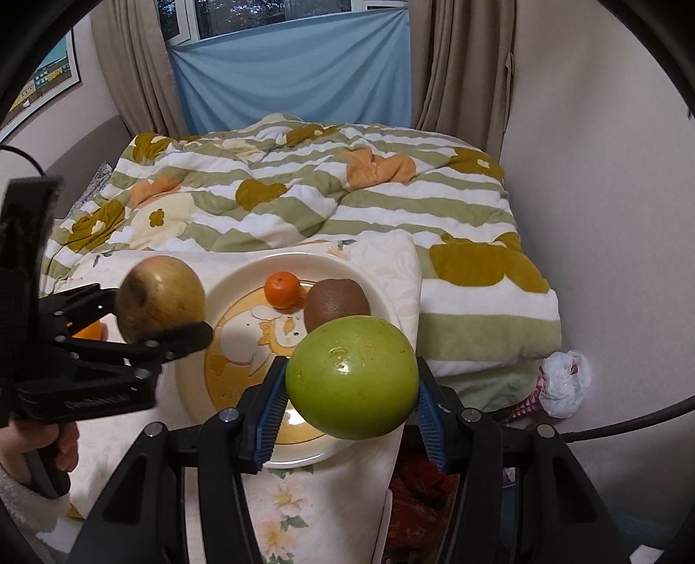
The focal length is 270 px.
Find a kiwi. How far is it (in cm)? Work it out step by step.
Location: (337, 304)
Edge pixels: (304, 310), (363, 292)
Size in pixels = sqrt((363 - 304)**2 + (310 - 292)**2) = 62 px
Actual size ~ 5.2 cm
Depth = focal length * actual size / size in pixels = 270 * 5.2 / 62 = 22.6 cm
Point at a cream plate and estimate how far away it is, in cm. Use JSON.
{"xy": [374, 295], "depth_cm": 23.3}
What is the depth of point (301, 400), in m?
0.095
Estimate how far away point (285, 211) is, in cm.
55.9
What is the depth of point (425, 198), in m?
0.659
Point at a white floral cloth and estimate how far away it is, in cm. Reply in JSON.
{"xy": [382, 256], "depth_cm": 29.2}
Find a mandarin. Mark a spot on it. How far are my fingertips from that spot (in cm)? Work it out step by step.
Where the fingertips would meet: at (350, 370), depth ~ 12.9 cm
Mandarin: at (282, 290), depth ~ 24.2 cm
Forward = object depth - fingertip depth = 24.2 - 12.9 = 11.3 cm
Right of the fingertips ~ -6.2 cm
Down from the fingertips ~ -4.3 cm
Total distance = sqrt(forward**2 + right**2 + down**2) = sqrt(11.3**2 + (-6.2)**2 + (-4.3)**2) = 13.6 cm
